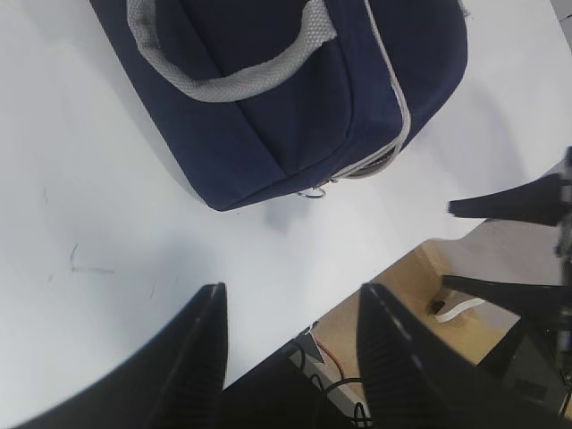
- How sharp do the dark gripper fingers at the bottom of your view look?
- Blurry and out of focus
- Need to know if point column 284, row 391 is further from the camera than point column 288, row 226. (yes/no)
- Yes
- quick check: point column 354, row 364 or point column 380, row 135 closer to cam? Tell me briefly.
- Closer: point column 380, row 135
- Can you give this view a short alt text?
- A navy fabric item with a grey strap lies on a white surface, seen from above a robot gripper.
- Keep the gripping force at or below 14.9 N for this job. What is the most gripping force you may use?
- 14.9 N
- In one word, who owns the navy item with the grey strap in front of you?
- Unknown
- Checking: how far is the bag near column 286, row 97 from my camera right now? Give it in centimeters. Round it. Answer in a sentence.
- Its depth is about 22 cm.
